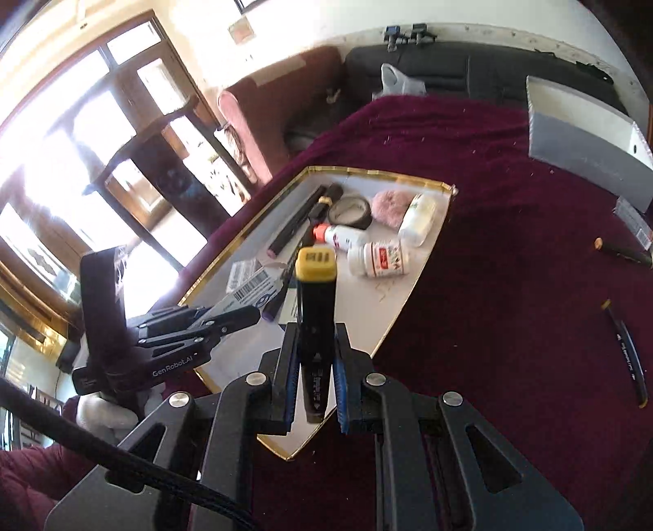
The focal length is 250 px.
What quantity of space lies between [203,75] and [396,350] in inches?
129.84

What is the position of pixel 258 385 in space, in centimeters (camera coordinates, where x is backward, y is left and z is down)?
(-7.1, 1.7, 3.5)

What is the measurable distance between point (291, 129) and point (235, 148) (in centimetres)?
35.6

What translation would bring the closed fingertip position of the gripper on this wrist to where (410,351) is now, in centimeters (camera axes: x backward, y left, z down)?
(-7.4, -8.3, 3.4)

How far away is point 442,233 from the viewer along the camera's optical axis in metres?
0.260

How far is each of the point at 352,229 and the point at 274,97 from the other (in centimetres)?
123.8

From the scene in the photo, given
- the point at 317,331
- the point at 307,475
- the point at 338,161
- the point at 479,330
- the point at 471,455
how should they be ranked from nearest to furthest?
the point at 471,455
the point at 317,331
the point at 307,475
the point at 479,330
the point at 338,161

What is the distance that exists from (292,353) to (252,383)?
0.024m

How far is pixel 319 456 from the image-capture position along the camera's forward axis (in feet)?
0.561

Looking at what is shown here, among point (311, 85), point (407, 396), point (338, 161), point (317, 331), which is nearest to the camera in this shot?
point (407, 396)

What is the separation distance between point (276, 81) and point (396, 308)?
1.383 m

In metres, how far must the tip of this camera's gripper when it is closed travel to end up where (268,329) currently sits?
0.138

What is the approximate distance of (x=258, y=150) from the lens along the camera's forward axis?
4.061 feet

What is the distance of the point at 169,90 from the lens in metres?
1.974

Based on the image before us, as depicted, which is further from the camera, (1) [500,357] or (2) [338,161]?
(2) [338,161]

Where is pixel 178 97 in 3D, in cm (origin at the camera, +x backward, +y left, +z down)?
(-210.3, 155.6, -198.6)

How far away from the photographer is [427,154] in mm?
358

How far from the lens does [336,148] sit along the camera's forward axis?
45.0cm

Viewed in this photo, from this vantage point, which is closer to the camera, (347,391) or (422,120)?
(347,391)

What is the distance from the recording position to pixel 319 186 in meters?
0.364

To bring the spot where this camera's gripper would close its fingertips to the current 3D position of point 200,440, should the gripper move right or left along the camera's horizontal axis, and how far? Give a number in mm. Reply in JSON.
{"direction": "left", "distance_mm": 36}

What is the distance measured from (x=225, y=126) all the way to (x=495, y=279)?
145.3 centimetres

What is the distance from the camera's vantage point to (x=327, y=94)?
131.0cm

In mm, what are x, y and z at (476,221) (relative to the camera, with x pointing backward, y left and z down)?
(-252, -193, -57)

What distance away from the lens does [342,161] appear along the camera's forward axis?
0.422 meters

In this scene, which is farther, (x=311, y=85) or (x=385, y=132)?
(x=311, y=85)

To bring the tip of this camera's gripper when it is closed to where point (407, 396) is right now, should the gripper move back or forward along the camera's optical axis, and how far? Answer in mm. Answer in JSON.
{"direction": "back", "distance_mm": 63}
